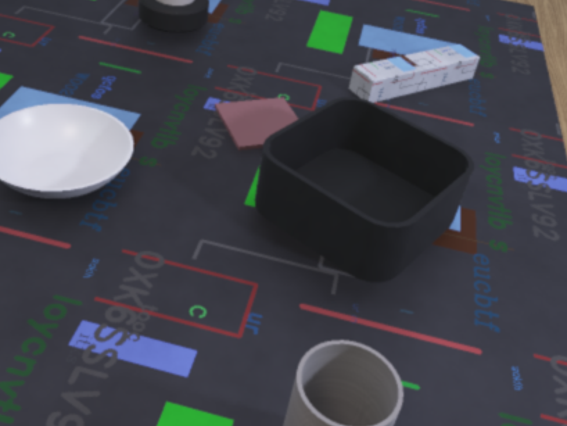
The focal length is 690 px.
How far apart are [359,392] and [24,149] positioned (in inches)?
18.16

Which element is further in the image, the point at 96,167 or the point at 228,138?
the point at 228,138

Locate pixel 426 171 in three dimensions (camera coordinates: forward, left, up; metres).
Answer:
(0.797, -0.163, 0.048)

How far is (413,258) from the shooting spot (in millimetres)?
718

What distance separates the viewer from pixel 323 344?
48.3 centimetres

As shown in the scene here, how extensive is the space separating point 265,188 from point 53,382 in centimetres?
28.4

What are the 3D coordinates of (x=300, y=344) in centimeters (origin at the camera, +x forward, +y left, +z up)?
(61.7, -1.5, -11.6)

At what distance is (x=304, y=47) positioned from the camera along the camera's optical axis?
3.440 ft

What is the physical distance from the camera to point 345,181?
80.3cm

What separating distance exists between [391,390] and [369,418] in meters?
0.049

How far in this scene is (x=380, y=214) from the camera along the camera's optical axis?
766mm

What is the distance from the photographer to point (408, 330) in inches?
25.52

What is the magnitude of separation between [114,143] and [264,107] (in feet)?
0.712

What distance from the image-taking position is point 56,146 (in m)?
0.771

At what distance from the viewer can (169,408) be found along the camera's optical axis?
0.550 meters
